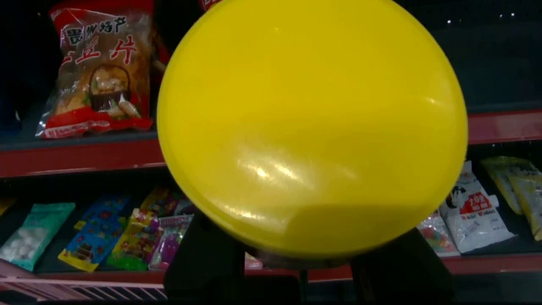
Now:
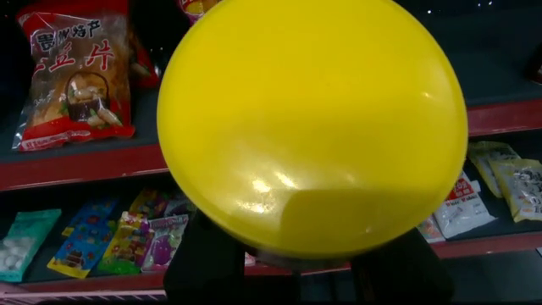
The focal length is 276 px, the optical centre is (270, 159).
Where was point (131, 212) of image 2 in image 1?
[142, 209]
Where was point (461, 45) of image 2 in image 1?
[483, 53]
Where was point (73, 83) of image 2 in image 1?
[97, 75]
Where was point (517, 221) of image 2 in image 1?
[538, 240]
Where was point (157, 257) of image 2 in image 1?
[164, 255]
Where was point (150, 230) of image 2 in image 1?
[159, 228]
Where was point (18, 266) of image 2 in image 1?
[30, 256]
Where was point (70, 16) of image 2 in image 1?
[99, 12]
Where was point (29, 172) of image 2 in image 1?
[49, 159]
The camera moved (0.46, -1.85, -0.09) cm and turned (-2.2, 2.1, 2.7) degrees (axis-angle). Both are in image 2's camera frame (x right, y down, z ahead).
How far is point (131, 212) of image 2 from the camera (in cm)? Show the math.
In image 1: (142, 209)
Lens distortion: small
With the camera's turn undone = (142, 209) rotated by (2.2, -2.1, -2.7) degrees = (133, 205)
Shift in y = 205 − 212 = -7 px, too small to triangulate
Estimated depth ≈ 77.5 cm
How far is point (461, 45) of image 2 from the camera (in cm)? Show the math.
In image 1: (483, 53)
Lens distortion: small
With the camera's turn undone = (483, 53) rotated by (2.2, -2.1, -2.7) degrees = (465, 34)
Shift in y = 34 − 45 = -11 px
Pixels from centre = 34 − 159 = -125 px
Depth = (focal length × move down − pixels from centre × move ahead) / shift = (276 × (-1.85) − (-125) × (-0.09)) / (-11) = (-510.6 − 11.25) / (-11) = -521.85 / (-11) = 47.4 cm
